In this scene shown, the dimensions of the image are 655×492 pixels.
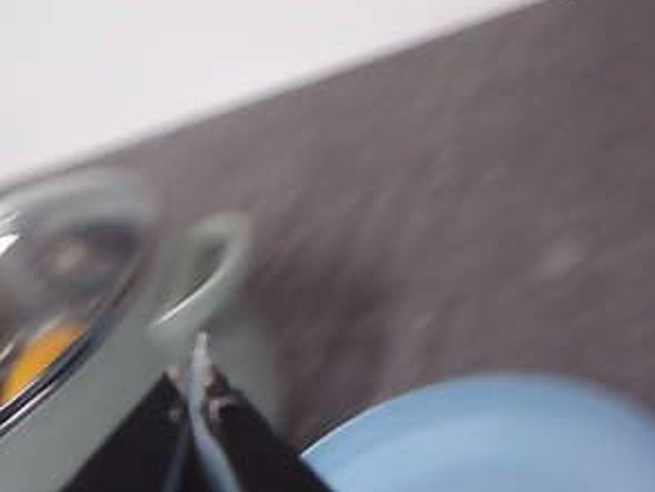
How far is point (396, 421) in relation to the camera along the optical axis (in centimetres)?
45.2

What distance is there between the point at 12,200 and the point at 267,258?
17.9 centimetres

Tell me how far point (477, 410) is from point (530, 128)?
0.249 metres

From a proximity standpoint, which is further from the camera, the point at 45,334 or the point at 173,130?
the point at 173,130

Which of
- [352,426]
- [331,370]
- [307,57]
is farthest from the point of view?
[307,57]

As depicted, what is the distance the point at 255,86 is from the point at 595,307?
48.3 centimetres

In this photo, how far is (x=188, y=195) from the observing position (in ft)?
2.627

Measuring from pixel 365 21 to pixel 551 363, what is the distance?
436mm

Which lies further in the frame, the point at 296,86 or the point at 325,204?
the point at 296,86

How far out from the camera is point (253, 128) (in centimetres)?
85.1

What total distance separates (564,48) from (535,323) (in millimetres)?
273

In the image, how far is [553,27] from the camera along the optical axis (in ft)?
2.390

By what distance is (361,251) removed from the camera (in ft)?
2.015

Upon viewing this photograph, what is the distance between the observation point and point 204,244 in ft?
1.499

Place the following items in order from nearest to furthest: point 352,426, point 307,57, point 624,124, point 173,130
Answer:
point 352,426 → point 624,124 → point 307,57 → point 173,130

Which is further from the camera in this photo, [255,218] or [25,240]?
[255,218]

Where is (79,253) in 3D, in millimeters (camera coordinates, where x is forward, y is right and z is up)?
(545, -137, -5)

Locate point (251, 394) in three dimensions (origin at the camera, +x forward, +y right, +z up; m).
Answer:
(0.454, -0.034, -0.067)

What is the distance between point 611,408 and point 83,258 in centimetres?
28.5

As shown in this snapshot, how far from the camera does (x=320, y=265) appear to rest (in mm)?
622

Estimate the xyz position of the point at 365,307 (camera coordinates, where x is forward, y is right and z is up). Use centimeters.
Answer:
(56.7, 2.1, -3.4)

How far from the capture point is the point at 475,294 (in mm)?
531

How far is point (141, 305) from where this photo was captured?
0.411m
